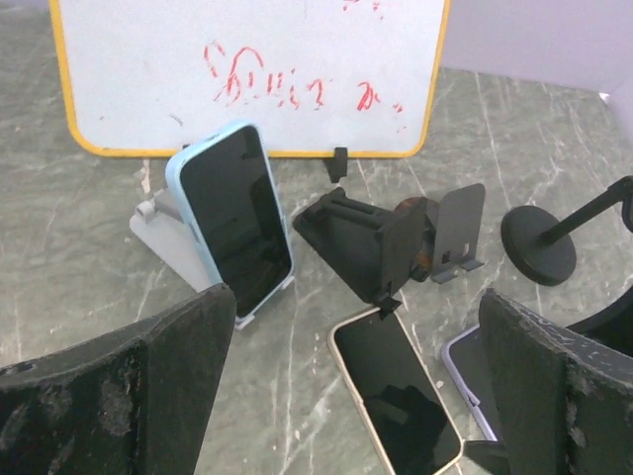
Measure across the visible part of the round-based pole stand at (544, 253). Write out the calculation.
Real size ≈ 10.8 cm
Endpoints: (512, 210), (564, 280)
Apparent size = √((564 − 512)² + (280 − 210)²) = 87 px
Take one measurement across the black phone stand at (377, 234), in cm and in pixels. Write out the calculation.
Real size ≈ 11.3 cm
Endpoints: (335, 189), (412, 270)
Apparent size = √((412 − 335)² + (270 − 189)²) = 112 px
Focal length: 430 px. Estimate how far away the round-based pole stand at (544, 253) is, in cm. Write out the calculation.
Depth = focal length × real size / apparent size = 430 × 10.8 / 87 = 53.4 cm
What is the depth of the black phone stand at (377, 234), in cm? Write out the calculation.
Depth = focal length × real size / apparent size = 430 × 11.3 / 112 = 43.4 cm
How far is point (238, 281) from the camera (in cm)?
32.8
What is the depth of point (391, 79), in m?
0.455
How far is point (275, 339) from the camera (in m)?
0.369
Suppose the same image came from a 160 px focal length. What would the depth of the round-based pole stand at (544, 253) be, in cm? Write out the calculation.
Depth = focal length × real size / apparent size = 160 × 10.8 / 87 = 19.9 cm
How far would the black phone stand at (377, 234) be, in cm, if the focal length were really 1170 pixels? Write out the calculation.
Depth = focal length × real size / apparent size = 1170 × 11.3 / 112 = 118.0 cm
